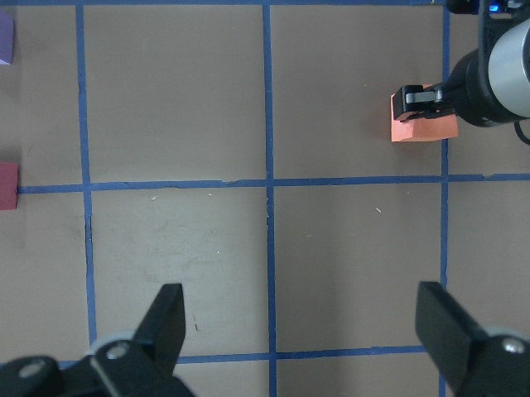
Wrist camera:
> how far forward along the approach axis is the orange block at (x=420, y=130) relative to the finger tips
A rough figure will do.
Still 32cm.
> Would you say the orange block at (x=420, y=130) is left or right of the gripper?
Right, that's it.
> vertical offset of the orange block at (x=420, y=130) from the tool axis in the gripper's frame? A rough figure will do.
You'd move 5cm up.
